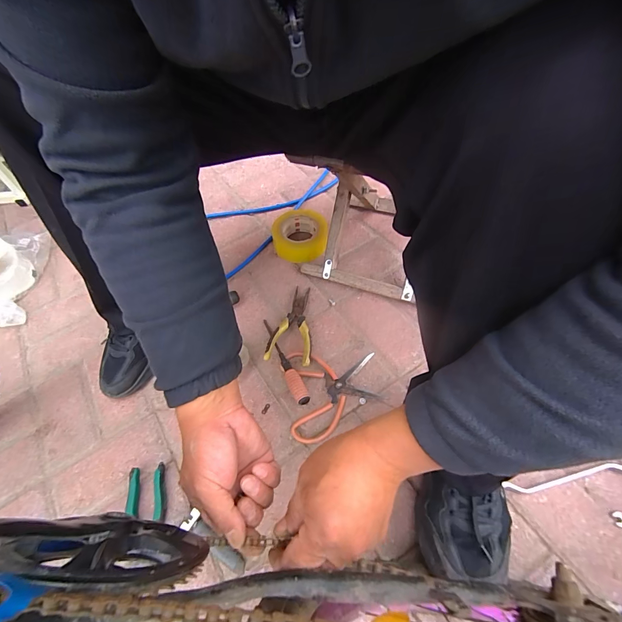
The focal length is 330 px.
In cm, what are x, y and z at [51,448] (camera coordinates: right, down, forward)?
(-46.4, 24.5, 54.8)

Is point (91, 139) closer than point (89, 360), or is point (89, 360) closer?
point (91, 139)

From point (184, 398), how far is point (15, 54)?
0.27m

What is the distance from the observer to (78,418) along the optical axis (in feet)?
1.90

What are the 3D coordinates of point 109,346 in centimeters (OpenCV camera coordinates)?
(-37.4, 6.7, 58.3)

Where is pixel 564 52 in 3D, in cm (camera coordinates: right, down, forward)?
(11.2, -11.5, 15.9)

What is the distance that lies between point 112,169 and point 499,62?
265mm

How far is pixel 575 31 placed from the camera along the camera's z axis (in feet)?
0.51

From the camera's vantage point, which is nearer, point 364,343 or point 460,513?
point 460,513

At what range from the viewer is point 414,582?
23.2 centimetres

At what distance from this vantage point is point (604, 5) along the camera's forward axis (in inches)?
5.83

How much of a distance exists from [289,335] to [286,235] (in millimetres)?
261

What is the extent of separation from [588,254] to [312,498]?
0.813 feet

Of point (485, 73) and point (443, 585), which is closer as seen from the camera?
point (485, 73)

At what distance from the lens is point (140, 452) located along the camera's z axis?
53.5 cm

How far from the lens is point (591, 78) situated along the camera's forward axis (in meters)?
0.16

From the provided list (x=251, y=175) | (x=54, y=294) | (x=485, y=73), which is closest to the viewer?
(x=485, y=73)

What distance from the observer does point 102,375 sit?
1.894 feet

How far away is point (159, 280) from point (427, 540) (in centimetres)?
43.4

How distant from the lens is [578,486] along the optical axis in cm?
48.3

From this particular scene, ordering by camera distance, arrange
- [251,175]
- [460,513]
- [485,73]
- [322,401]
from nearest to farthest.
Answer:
[485,73] → [460,513] → [322,401] → [251,175]

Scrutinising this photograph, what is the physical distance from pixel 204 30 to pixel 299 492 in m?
0.34

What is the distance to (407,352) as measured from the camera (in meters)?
0.62
